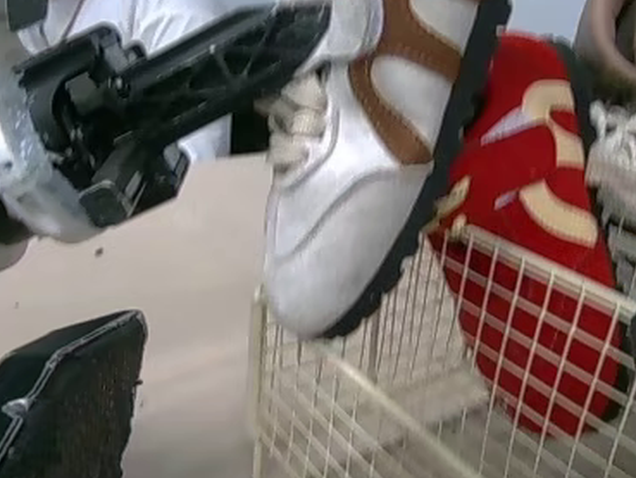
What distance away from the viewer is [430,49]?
0.204 meters

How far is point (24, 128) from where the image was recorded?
21.3 centimetres

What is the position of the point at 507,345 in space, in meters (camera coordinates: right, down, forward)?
(0.073, 0.041, 0.256)

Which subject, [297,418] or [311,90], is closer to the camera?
[311,90]

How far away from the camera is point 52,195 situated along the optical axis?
0.214 m

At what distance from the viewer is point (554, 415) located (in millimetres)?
253

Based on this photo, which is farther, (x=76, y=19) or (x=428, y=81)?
(x=76, y=19)

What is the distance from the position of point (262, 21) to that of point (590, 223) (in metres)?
0.138

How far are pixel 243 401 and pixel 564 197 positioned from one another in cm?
21.7

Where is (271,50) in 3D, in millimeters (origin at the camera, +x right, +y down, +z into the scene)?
(-15, -60, 218)

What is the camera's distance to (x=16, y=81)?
217 millimetres

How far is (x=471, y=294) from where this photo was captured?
26.5 cm

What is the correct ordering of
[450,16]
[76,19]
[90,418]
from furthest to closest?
[76,19] > [450,16] > [90,418]

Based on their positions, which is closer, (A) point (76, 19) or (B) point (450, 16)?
(B) point (450, 16)

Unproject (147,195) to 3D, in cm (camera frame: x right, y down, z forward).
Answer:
(-5.8, -1.4, 23.0)

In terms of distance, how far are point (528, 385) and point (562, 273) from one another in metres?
0.057

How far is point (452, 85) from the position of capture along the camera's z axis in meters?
0.207

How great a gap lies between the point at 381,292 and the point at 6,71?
0.455 ft

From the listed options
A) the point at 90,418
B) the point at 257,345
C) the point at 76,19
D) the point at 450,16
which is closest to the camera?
the point at 90,418

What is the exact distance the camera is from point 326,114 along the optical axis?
0.219 metres

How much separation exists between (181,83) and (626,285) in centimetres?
18.8

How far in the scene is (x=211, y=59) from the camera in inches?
8.40

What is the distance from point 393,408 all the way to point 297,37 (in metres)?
0.121
